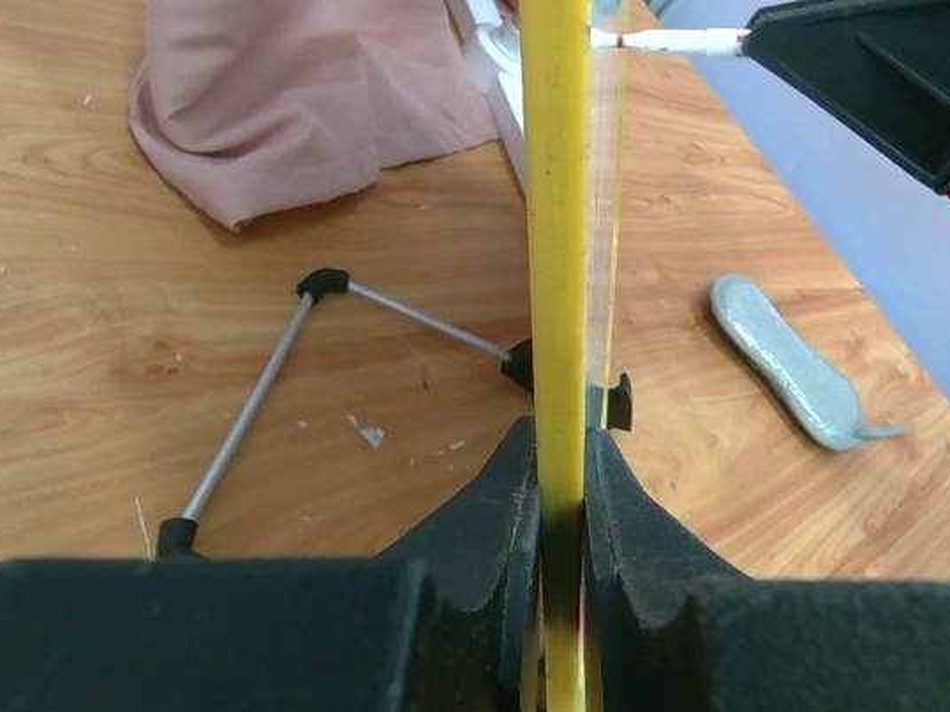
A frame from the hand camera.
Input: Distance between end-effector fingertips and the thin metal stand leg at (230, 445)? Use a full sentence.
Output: Distance from the claw tips to the thin metal stand leg at (230, 445) is estimated at 17.4 cm.
